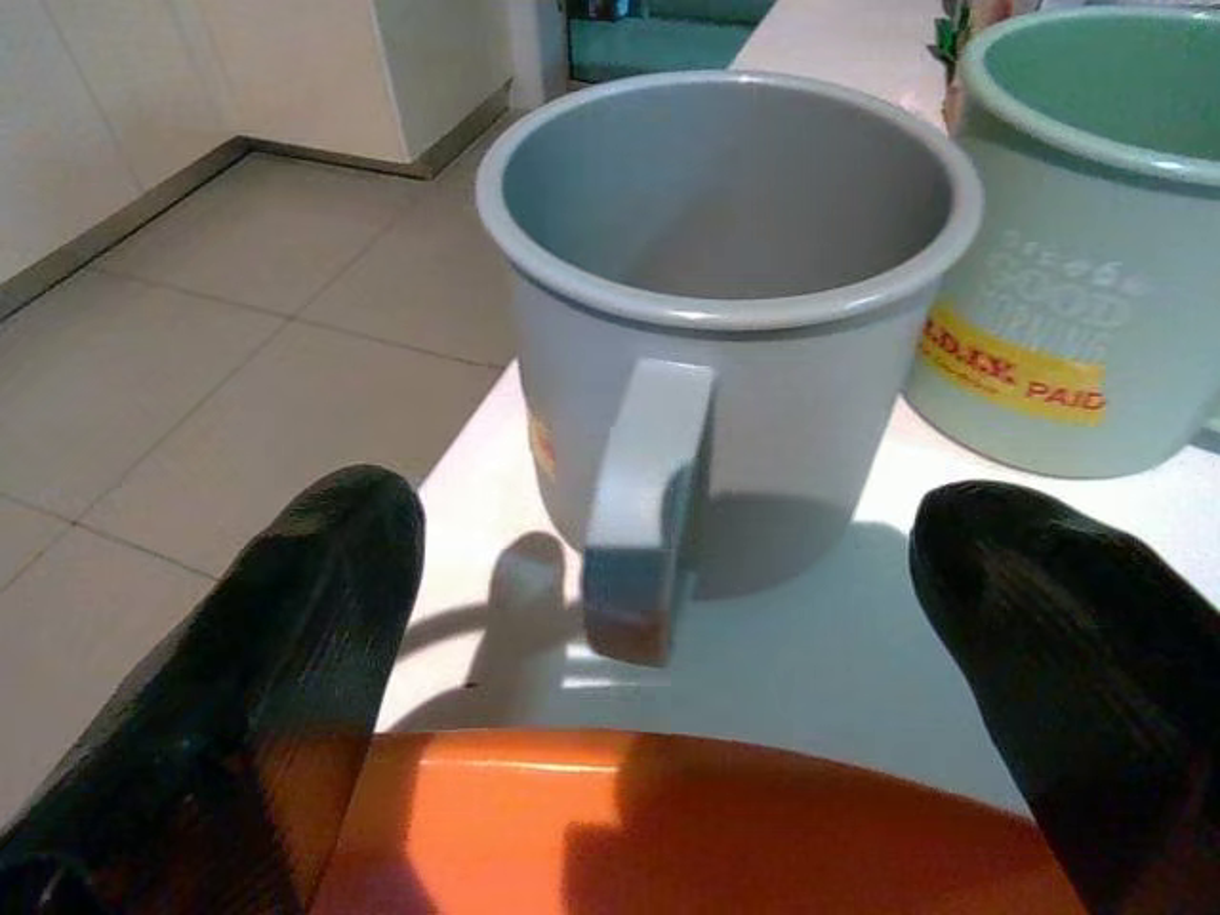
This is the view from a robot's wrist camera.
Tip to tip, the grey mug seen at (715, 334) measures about 4.1 in.
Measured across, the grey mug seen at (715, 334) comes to 2.8 in.
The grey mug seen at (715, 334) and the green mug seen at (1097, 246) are 3.3 in apart.
